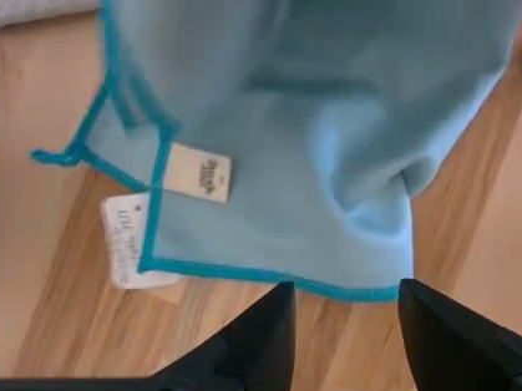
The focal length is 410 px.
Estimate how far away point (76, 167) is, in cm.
22.4
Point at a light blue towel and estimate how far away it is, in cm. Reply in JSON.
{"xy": [317, 138], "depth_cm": 19.6}
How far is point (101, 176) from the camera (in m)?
0.223
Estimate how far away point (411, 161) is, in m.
0.191
